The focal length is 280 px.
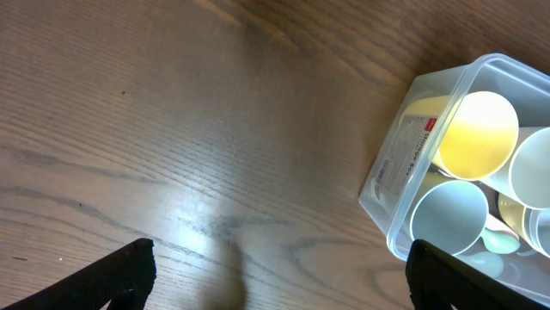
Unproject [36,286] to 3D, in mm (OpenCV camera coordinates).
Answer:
(-271, 147, 312)

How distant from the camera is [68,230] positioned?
0.991 ft

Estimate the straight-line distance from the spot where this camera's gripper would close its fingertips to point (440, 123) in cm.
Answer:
19.1

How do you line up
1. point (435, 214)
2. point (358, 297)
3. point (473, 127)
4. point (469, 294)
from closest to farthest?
1. point (469, 294)
2. point (473, 127)
3. point (435, 214)
4. point (358, 297)

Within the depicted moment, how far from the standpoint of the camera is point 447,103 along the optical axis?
8.69 inches

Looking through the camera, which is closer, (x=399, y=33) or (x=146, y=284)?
(x=146, y=284)

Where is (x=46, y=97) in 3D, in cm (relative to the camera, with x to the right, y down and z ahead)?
(-22.5, -5.7, 27.1)

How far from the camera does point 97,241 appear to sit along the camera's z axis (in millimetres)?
309

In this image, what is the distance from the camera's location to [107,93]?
276 mm

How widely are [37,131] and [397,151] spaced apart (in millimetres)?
359

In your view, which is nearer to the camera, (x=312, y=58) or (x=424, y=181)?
(x=424, y=181)

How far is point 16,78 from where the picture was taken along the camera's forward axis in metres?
0.26

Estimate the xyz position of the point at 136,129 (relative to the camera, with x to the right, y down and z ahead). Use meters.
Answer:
(-0.145, -0.027, 0.287)

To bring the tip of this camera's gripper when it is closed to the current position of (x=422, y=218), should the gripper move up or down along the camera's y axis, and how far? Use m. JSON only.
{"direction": "down", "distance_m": 0.032}

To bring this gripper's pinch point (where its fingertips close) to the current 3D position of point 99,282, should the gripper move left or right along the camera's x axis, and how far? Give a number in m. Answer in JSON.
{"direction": "left", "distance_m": 0.044}

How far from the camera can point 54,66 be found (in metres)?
0.27

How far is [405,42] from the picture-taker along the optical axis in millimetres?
299

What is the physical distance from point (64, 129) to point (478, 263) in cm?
52.6

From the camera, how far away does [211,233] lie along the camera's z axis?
0.32 meters

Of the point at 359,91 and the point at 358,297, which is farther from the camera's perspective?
the point at 358,297

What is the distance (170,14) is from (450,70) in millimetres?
266

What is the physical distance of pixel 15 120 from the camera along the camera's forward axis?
0.27 metres

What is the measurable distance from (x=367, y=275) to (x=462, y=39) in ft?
0.99

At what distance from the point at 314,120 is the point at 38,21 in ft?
0.92

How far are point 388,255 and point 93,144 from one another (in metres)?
0.37

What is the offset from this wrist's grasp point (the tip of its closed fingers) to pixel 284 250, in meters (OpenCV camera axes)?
(0.010, 0.080, 0.243)

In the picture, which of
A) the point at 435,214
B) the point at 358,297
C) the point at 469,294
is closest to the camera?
the point at 469,294
